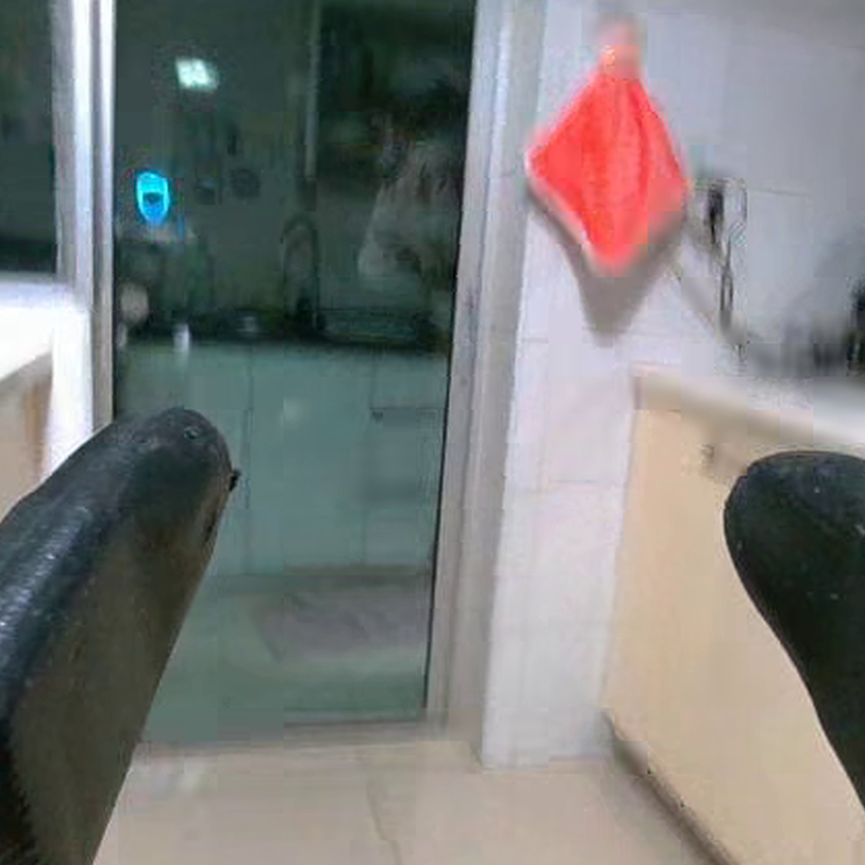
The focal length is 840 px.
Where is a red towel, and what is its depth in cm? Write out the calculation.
Pixel: (607, 170)
Edges: (571, 105), (662, 228)
Span in pixels = sqrt((662 - 571)^2 + (228 - 105)^2) = 153 px
Physical span ≈ 22.3 cm
Distance = focal length * physical span / span in pixels = 840 * 22.3 / 153 = 122.4 cm
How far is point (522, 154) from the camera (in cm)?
127.2
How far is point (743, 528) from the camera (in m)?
0.10
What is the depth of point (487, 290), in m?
1.36
